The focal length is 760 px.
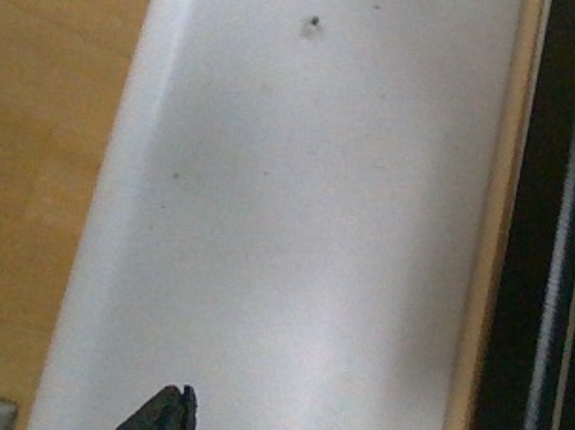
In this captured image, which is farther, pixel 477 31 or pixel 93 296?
pixel 477 31

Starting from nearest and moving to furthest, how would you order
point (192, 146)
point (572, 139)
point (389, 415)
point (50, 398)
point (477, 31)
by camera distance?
point (572, 139), point (50, 398), point (192, 146), point (389, 415), point (477, 31)

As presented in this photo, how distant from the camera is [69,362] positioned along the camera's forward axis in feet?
0.814

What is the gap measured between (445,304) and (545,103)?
19.8 centimetres

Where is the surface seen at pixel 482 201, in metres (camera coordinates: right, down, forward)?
(0.090, -0.006, 0.339)

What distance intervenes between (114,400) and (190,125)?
96mm

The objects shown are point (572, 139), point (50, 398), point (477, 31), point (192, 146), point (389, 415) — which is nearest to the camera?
point (572, 139)

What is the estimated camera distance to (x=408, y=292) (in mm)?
314

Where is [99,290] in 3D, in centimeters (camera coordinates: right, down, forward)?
(-5.9, 2.4, 25.3)

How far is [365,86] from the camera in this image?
0.313 metres

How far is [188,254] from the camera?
0.884 feet

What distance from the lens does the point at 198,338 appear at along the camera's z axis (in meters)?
0.268

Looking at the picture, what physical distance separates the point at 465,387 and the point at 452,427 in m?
0.018

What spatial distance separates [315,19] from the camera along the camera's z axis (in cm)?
30.5

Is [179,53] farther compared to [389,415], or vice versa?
[389,415]

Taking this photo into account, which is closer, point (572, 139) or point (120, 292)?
point (572, 139)

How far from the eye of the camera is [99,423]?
25.0 cm

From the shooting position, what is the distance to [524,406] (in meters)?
0.119

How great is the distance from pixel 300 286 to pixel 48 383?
0.304 feet

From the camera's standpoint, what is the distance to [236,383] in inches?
10.79

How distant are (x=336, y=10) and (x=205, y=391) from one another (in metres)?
0.158

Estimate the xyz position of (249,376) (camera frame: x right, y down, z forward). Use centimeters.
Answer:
(-1.3, 5.8, 27.7)
